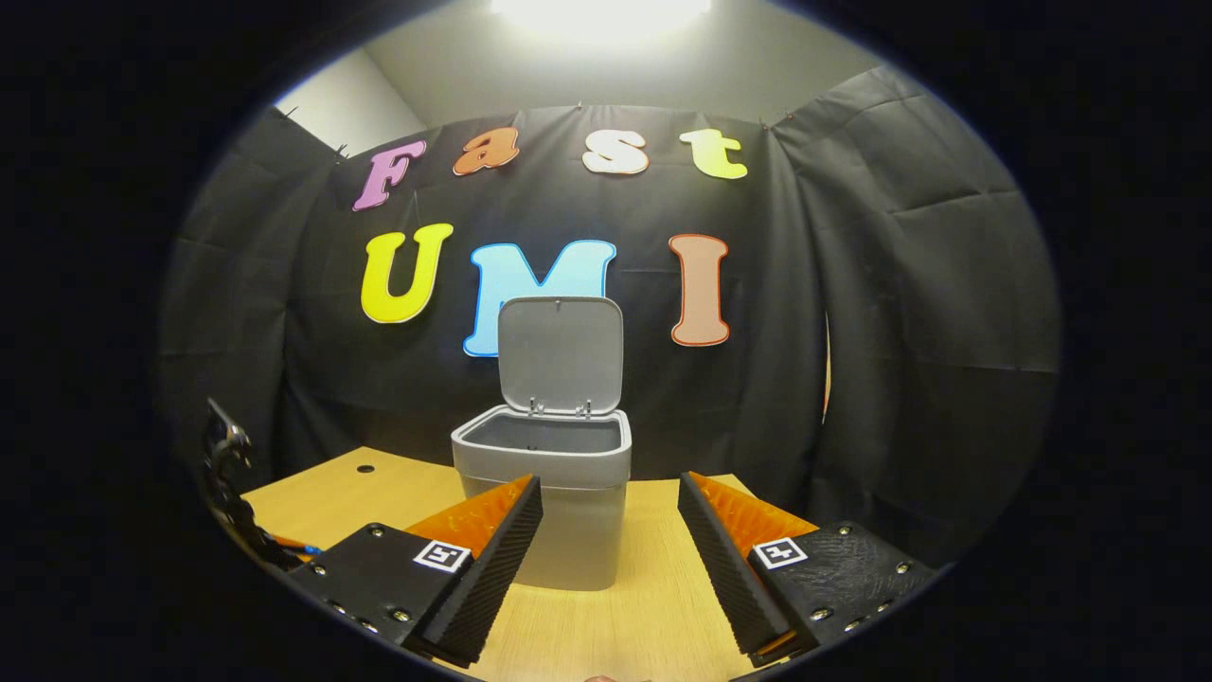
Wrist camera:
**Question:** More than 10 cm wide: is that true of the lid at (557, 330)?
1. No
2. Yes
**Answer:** 2

